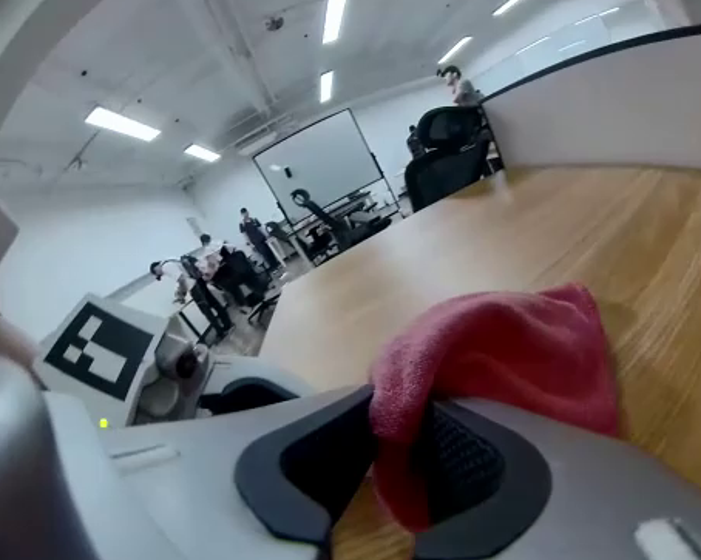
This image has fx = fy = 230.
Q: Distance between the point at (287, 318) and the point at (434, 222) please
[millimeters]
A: 373 mm
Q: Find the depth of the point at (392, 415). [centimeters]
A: 8 cm
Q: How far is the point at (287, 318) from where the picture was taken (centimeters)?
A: 45 cm
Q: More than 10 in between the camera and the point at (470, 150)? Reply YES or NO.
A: YES
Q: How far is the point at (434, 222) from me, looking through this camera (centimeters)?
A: 50 cm
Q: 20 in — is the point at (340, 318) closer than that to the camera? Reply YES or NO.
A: YES
